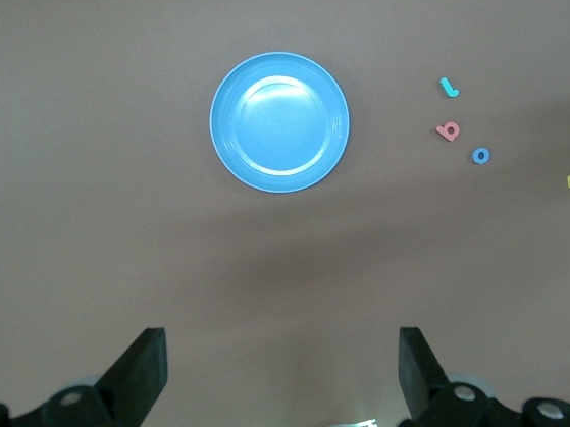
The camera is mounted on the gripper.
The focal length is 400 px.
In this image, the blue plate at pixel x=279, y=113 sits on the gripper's left.
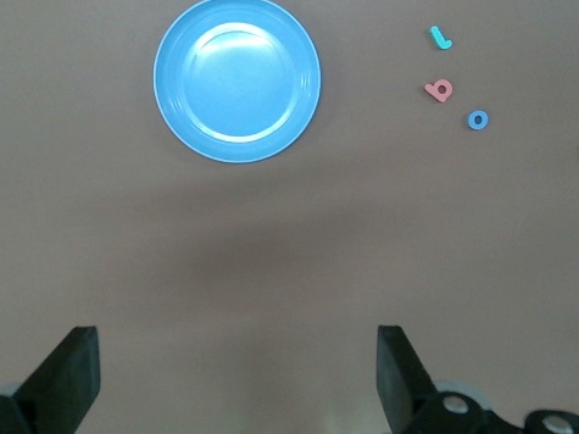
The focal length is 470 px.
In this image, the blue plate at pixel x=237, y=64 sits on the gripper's left.
